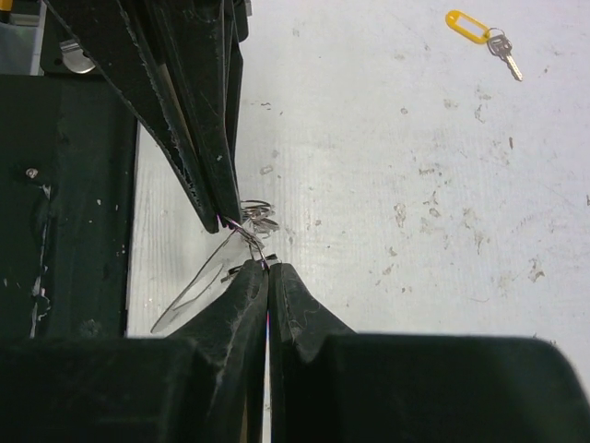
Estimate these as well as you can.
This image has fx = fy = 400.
Would the NumPy slice img[:, img.shape[1] // 2:] include the silver key near <499, 45>?
Yes.
If the silver key near <499, 45> were slid left in the camera's view with the gripper held still, would the two get closer?
Yes.
Which word, right or left, makes 'the yellow tag near <464, 25> is not to the ___ of the gripper' true from the camera's view?
Left.
From the viewpoint of someone looking back toward the camera, is the yellow tag near <464, 25> on their left or right?
Left.
